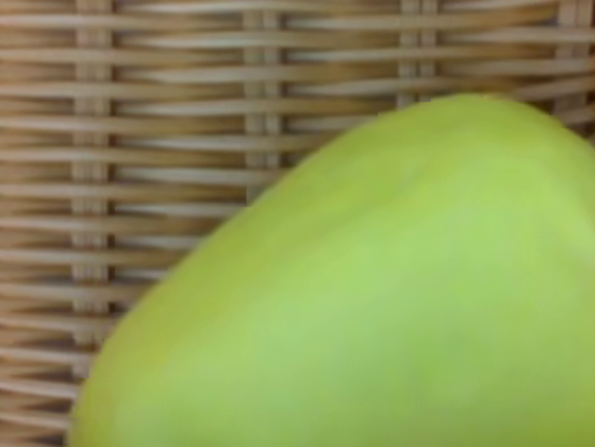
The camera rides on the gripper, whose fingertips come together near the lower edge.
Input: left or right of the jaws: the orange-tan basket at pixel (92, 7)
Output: left
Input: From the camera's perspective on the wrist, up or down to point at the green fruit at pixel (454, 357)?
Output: up
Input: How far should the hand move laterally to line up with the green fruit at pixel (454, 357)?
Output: right: 0.009 metres
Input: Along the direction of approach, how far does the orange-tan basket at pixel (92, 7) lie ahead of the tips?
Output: 0.053 metres
